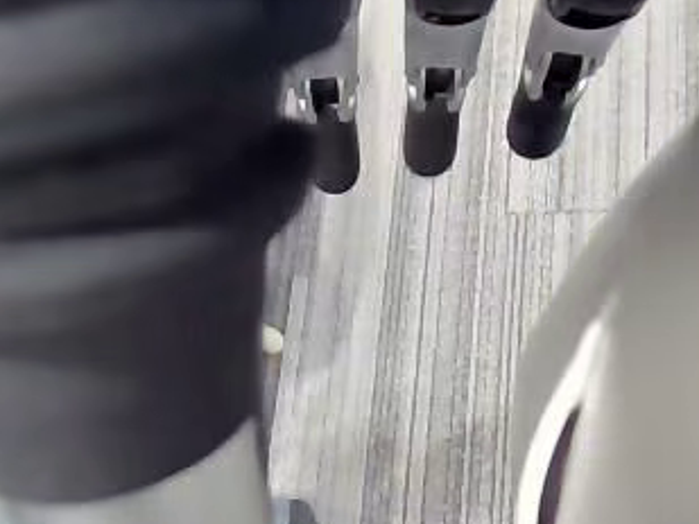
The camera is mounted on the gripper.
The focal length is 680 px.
Question: Along the viewing direction, how far away is the point at (x=281, y=263) (centimetres)?
Answer: around 68.4 centimeters

Question: In this picture, how far from the camera is the point at (x=693, y=263) (centimetres)?
Answer: around 8.2 centimeters

Question: Tell me the distance from the camera to the point at (x=618, y=170). (in centimetres)
Answer: around 56.9 centimeters

Question: how far the point at (x=159, y=276) from the point at (x=338, y=251)
(in centimetres)
Answer: around 60.1 centimeters

Question: I want to know how far the point at (x=12, y=299) is from the point at (x=618, y=170). (in centimetres)
Answer: around 57.9 centimeters

Question: So how much further back is the point at (x=632, y=412) than the point at (x=159, y=276), then (centimetres)?
Answer: around 2.2 centimeters

Question: What distance is the point at (x=338, y=251) from the camera at (centimetres)?
Answer: around 66.0 centimeters

Question: Tell me the distance from the viewpoint to the point at (x=12, y=299). (in centimetres)
Answer: around 5.7 centimeters

